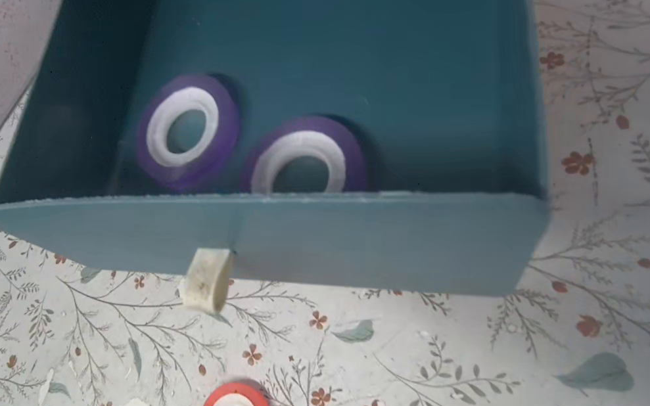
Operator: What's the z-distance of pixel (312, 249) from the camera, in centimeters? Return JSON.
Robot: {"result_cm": 13.6}
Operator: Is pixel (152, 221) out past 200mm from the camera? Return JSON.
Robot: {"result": false}
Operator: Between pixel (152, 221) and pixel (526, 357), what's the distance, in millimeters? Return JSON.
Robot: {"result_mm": 243}
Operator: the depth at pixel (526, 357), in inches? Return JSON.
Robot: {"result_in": 11.2}
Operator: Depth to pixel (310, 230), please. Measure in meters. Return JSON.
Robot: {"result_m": 0.123}
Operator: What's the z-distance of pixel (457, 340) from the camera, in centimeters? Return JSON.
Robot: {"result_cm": 29.8}
